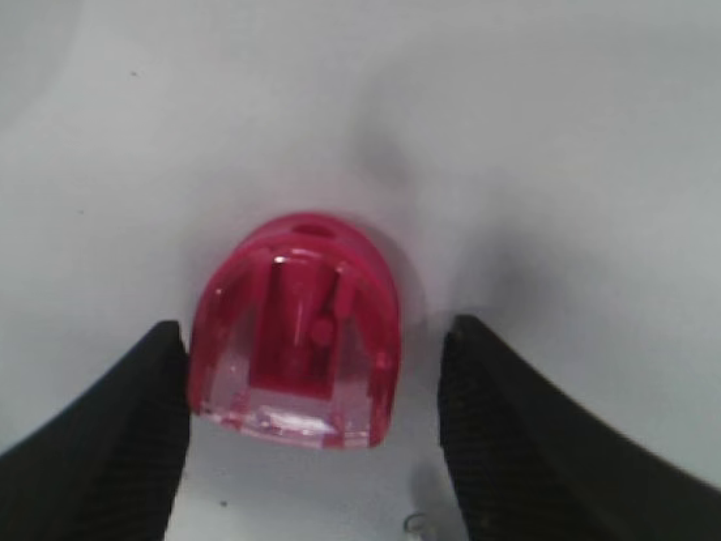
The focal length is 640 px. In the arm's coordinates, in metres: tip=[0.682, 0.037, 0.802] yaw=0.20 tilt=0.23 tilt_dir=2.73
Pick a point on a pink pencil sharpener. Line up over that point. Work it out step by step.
Pink pencil sharpener: at (291, 329)
Where the gripper would land: (309, 336)
Offset right in the picture ≈ -0.002 m
Offset up in the picture ≈ 0.005 m
Picture right, in the arm's axes = (cos(yaw), sin(yaw)) = (cos(0.20), sin(0.20)) = (0.980, 0.199)
Picture up, in the arm's axes = (-sin(yaw), cos(yaw)) = (-0.199, 0.980)
Move = offset right × picture right + offset up × picture up = -0.002 × (0.980, 0.199) + 0.005 × (-0.199, 0.980) = (-0.003, 0.005) m
Goal = tip + move = (0.682, 0.037) + (-0.003, 0.005) = (0.679, 0.042) m
Distance to move = √((-0.003)² + 0.005²) = 0.006 m
Lined up already (within 0.02 m)? 0.006 < 0.02, so yes
